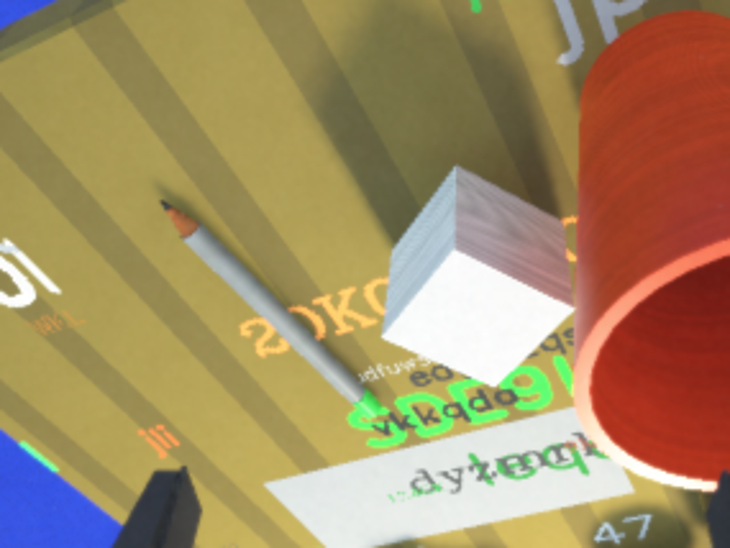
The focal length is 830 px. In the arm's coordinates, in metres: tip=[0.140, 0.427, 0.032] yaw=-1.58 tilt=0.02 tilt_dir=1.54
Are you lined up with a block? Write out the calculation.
Block: at (477, 280)
Where the gripper would land: (461, 91)
Error right in the image ≈ 0.004 m
Error up in the image ≈ -0.033 m
Image right, in the arm's axes = (cos(yaw), sin(yaw)) = (cos(-1.58), sin(-1.58)) = (-0.009, -1.000)
Image up, in the arm's axes = (-sin(yaw), cos(yaw)) = (1.000, -0.009)
Move = error right * image right + error up * image up = 0.004 * (-0.009, -1.000) + (-0.033) * (1.000, -0.009) = (-0.033, -0.004) m
Target = tip + move = (0.140, 0.427) + (-0.033, -0.004) = (0.107, 0.423) m
Length of the move = sqrt((-0.033)^2 + (-0.004)^2) = 0.033 m
Lined up (within 0.02 m)? 0.033 >= 0.02, so no
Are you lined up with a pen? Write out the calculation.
Pen: at (272, 311)
Where the gripper would land: (461, 91)
Error right in the image ≈ -0.060 m
Error up in the image ≈ -0.075 m
Image right, in the arm's axes = (cos(yaw), sin(yaw)) = (cos(-1.58), sin(-1.58)) = (-0.009, -1.000)
Image up, in the arm's axes = (-sin(yaw), cos(yaw)) = (1.000, -0.009)
Move = error right * image right + error up * image up = -0.060 * (-0.009, -1.000) + (-0.075) * (1.000, -0.009) = (-0.074, 0.061) m
Target = tip + move = (0.140, 0.427) + (-0.074, 0.061) = (0.066, 0.488) m
Length of the move = sqrt((-0.074)^2 + 0.061^2) = 0.096 m
Lined up (within 0.02 m)? 0.096 >= 0.02, so no
